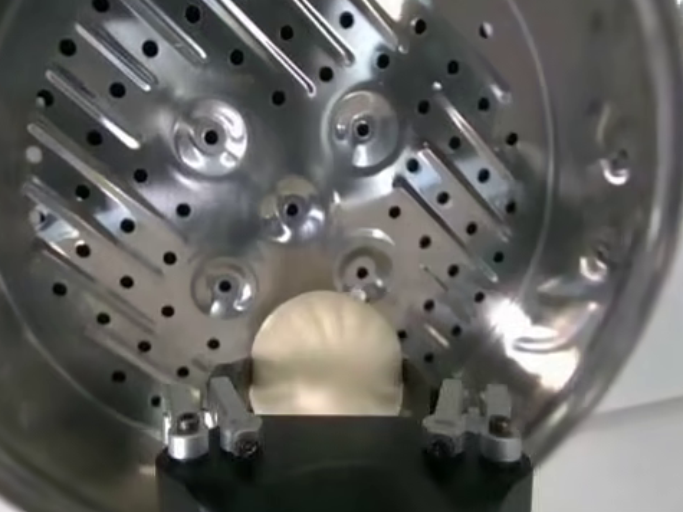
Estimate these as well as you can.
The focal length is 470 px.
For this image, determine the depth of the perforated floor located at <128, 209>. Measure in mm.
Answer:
about 210 mm
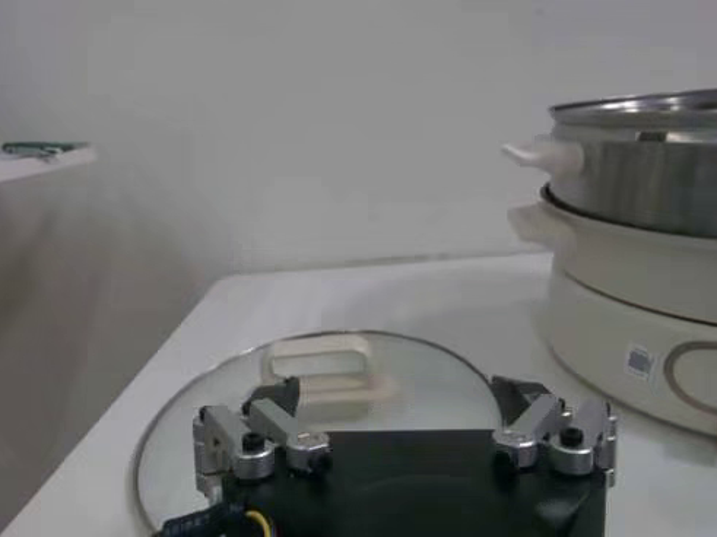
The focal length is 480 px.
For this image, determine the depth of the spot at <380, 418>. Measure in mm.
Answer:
about 381 mm
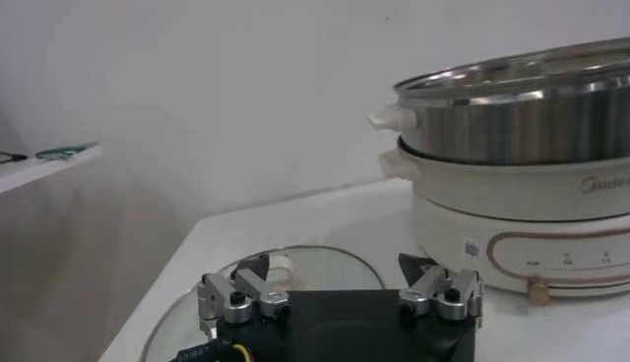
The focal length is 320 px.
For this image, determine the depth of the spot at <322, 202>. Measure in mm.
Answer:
about 673 mm
